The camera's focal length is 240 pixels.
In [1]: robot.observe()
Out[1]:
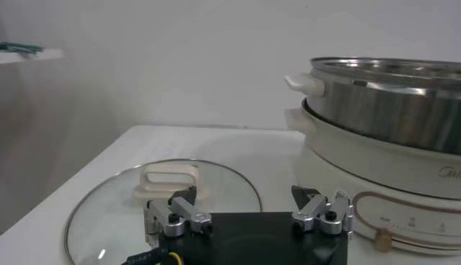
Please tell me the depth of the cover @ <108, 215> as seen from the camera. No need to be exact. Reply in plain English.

It's roughly 349 millimetres from the lens.

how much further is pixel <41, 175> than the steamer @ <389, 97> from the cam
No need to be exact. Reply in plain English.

Pixel <41, 175> is 569 millimetres farther back.

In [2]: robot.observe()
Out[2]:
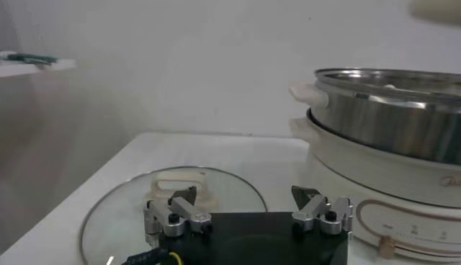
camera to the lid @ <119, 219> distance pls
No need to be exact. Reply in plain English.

Roughly 365 millimetres.

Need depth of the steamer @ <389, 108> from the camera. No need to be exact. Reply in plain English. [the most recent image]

I'd say 263 millimetres.

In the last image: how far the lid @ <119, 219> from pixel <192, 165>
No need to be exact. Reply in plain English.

Roughly 206 millimetres.

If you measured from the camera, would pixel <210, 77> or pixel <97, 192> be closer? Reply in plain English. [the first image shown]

Going with pixel <97, 192>.

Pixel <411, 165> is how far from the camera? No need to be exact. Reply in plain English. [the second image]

Approximately 266 millimetres.

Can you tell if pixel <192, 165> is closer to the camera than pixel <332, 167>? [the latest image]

no

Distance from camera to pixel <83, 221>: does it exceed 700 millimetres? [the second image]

no

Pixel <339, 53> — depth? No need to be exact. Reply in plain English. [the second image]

Looks like 618 millimetres.

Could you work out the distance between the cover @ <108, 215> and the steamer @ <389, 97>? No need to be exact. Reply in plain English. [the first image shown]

Close to 395 millimetres.

